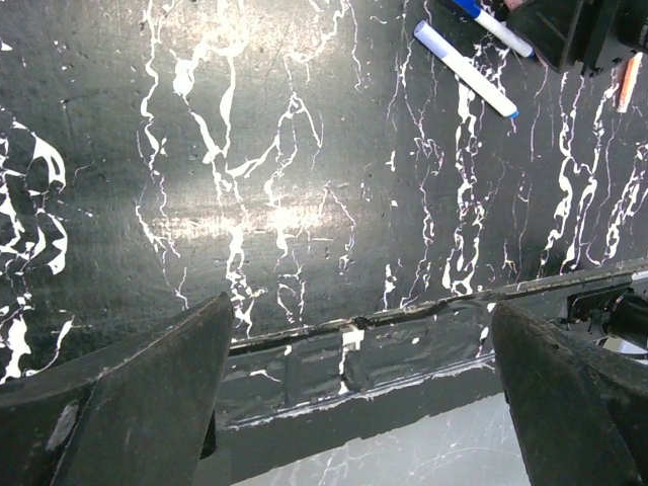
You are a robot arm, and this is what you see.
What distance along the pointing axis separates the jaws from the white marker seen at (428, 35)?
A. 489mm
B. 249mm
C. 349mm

B

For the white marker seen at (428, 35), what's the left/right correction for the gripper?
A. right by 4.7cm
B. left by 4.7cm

A

